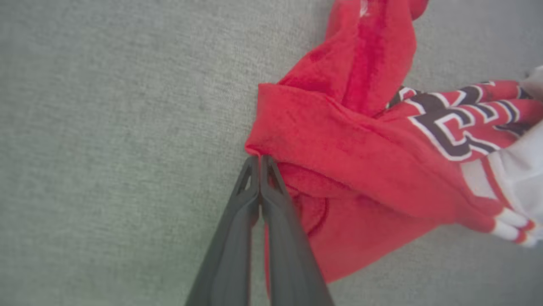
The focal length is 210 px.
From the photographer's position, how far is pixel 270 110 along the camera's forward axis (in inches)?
4.27

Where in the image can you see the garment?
[348,140]

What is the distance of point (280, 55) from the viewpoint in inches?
5.13

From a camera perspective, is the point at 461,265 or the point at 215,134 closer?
the point at 215,134

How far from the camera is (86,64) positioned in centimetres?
10.7

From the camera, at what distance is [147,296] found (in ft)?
0.325

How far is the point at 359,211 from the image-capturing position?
0.380 feet

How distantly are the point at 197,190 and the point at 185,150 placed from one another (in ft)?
0.072

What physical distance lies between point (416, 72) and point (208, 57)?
144 millimetres

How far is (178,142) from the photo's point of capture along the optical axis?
0.111 metres

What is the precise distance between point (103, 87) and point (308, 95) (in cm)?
10.7

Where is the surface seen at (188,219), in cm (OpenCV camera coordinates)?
(-4.2, 3.8, 10.7)

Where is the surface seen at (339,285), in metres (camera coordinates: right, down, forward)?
(0.042, 0.083, 0.122)

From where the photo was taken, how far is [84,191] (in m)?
0.100

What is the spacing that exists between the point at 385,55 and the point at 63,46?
0.175 meters

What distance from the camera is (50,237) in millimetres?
95

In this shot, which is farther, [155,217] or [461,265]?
[461,265]
